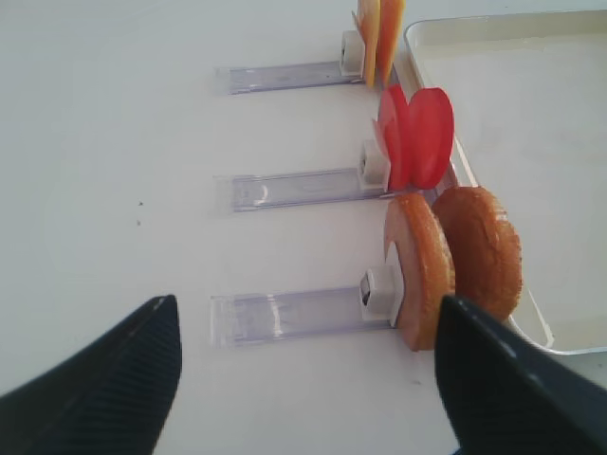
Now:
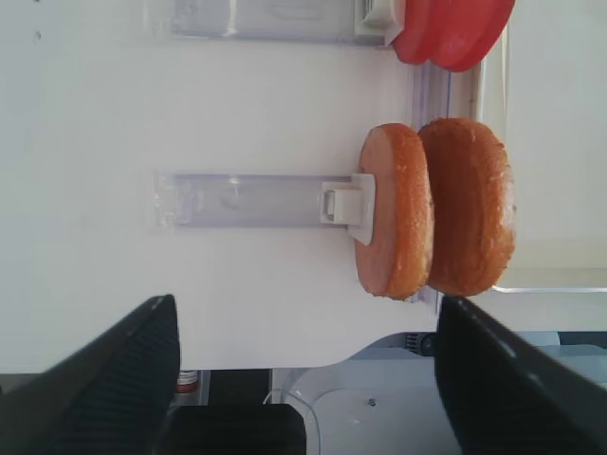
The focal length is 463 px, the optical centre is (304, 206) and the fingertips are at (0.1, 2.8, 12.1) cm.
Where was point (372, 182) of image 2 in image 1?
[395, 250]
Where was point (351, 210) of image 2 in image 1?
[384, 281]
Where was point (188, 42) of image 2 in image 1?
[244, 215]
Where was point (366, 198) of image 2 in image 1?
[394, 268]
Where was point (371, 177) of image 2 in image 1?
[393, 246]
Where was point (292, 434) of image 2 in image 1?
out of view
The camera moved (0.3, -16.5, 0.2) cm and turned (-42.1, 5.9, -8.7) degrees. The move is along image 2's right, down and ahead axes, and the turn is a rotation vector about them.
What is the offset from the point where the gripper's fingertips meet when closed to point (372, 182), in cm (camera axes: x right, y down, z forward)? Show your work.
In image 1: (395, 250)
Lens distortion: small
With the camera's turn undone = (395, 250) rotated by (42.1, -5.9, 8.7) degrees = (380, -120)
Disparity in y = -120 - 182 = -302 px
Pixels from centre = -120 - 206 = -326 px
Depth = (focal length * move down - pixels from centre * move ahead) / disparity = (463 * (-16.5) - (-326) * 0.2) / (-302) = (-7639.5 - (-65.2)) / (-302) = -7574.3 / (-302) = 25.1 cm
Right of the camera = (x - centre x) * depth / focal length = (372 - 304) * 25.1 / 463 = 3.7 cm
Down from the camera = (y - centre y) * depth / focal length = (182 - 206) * 25.1 / 463 = -1.3 cm
Offset = (right, down, depth) - fingertips = (3.7, -1.3, 25.1) - (0.1, 2.8, 12.1) = (3.6, -4.1, 13.0) cm
If I closed now, would that point be between the fingertips? no
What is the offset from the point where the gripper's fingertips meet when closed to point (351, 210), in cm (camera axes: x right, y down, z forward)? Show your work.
In image 1: (384, 281)
Lens distortion: small
With the camera's turn undone = (384, 281) rotated by (42.1, -5.9, 8.7) degrees = (358, -80)
Disparity in y = -80 - 210 = -290 px
Pixels from centre = -80 - 206 = -286 px
Depth = (focal length * move down - pixels from centre * move ahead) / disparity = (463 * (-16.5) - (-286) * 0.2) / (-290) = (-7639.5 - (-57.2)) / (-290) = -7582.3 / (-290) = 26.1 cm
Right of the camera = (x - centre x) * depth / focal length = (351 - 304) * 26.1 / 463 = 2.6 cm
Down from the camera = (y - centre y) * depth / focal length = (210 - 206) * 26.1 / 463 = 0.2 cm
Offset = (right, down, depth) - fingertips = (2.6, 0.2, 26.1) - (0.1, 2.8, 12.1) = (2.5, -2.6, 14.0) cm
If I closed now, would that point be between the fingertips? no
